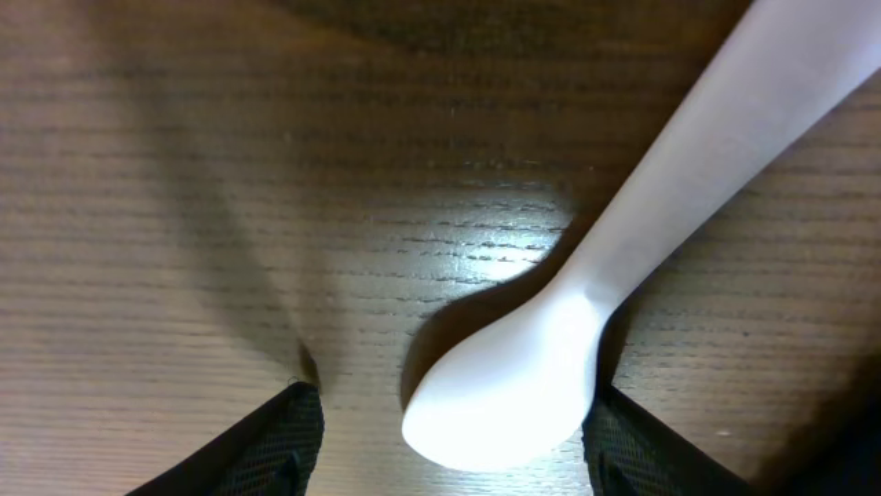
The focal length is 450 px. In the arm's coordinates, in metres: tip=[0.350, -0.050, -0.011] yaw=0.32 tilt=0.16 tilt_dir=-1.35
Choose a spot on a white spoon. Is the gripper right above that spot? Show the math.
White spoon: at (503, 397)
Where the gripper would land: (439, 406)
Gap right in the image ~ 0.012 m
Gap up in the image ~ 0.012 m
Image right, in the arm's axes = (cos(yaw), sin(yaw)) = (cos(0.32), sin(0.32)) = (0.949, 0.315)
Image up, in the arm's axes = (-sin(yaw), cos(yaw)) = (-0.315, 0.949)
Move = gap right * image right + gap up * image up = 0.012 * (0.949, 0.315) + 0.012 * (-0.315, 0.949) = (0.008, 0.015) m
New position = tip + move = (0.350, -0.050) + (0.008, 0.015) = (0.358, -0.035) m
Distance to move = sqrt(0.008**2 + 0.015**2) = 0.017 m
Lined up (within 0.02 m)? 0.017 < 0.02, so yes
